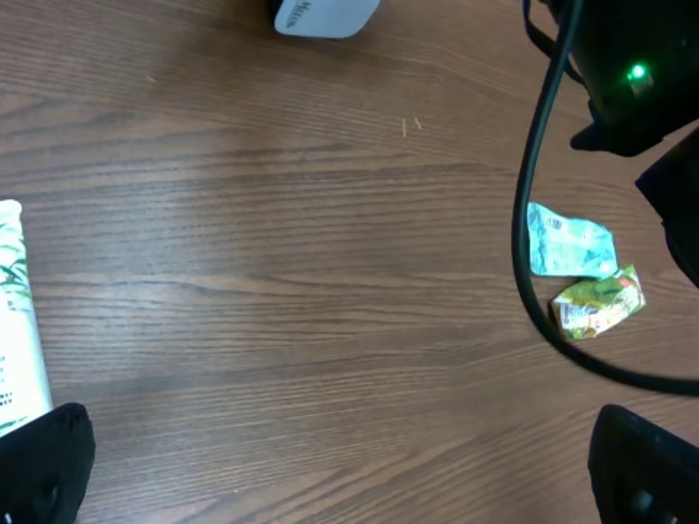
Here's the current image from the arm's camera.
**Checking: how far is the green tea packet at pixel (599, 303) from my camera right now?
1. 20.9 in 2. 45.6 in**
1. 20.9 in

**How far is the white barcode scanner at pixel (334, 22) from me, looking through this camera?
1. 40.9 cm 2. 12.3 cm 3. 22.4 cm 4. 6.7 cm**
1. 40.9 cm

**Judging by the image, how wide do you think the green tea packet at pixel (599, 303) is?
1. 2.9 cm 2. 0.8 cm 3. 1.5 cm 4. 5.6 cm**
4. 5.6 cm

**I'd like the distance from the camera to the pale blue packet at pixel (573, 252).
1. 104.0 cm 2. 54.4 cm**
2. 54.4 cm

